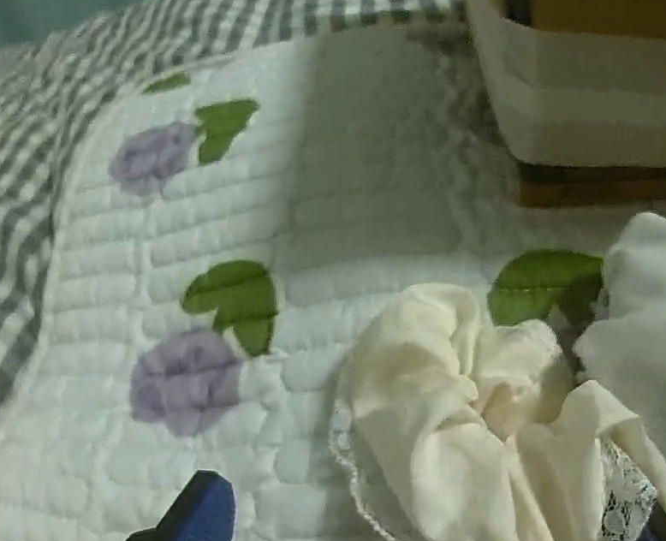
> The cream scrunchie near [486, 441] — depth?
91 millimetres
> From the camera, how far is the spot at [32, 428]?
171 millimetres
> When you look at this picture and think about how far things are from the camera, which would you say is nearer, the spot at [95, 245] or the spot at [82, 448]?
the spot at [82, 448]
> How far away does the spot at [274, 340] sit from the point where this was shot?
169 millimetres
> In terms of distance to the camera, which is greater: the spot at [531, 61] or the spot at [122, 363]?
the spot at [122, 363]
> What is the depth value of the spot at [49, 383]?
187 millimetres
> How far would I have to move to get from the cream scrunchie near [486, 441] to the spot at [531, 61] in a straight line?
96 millimetres
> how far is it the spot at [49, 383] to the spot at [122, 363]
37 millimetres
